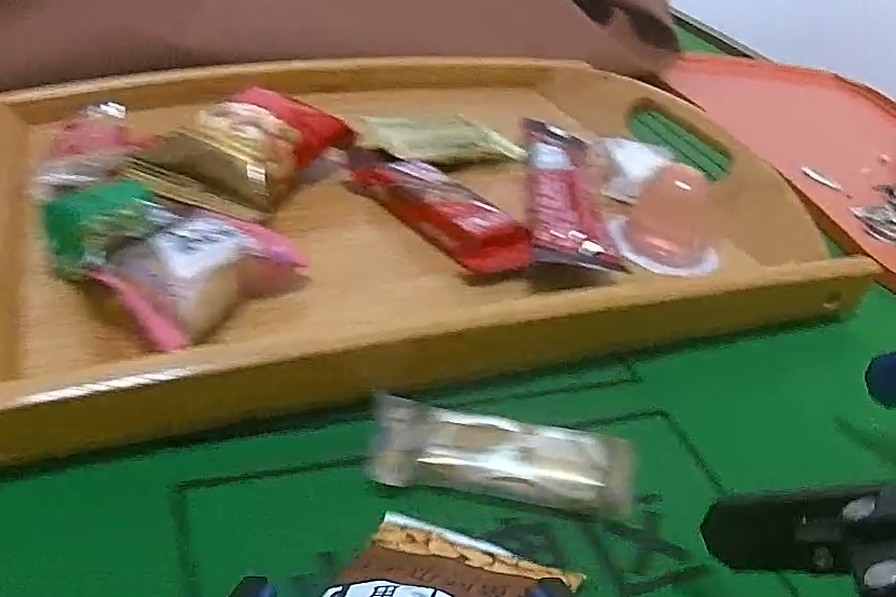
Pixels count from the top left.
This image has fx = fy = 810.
**Question:** Does a rightward nudge carry the wooden tray @ [303, 367] toward the centre or away from the centre of the image?
**Answer:** toward the centre

**Question:** With pixel columns counted from the left edge, is the centre column minus the wooden tray @ [303, 367]'s column negative or positive?
**Answer:** positive

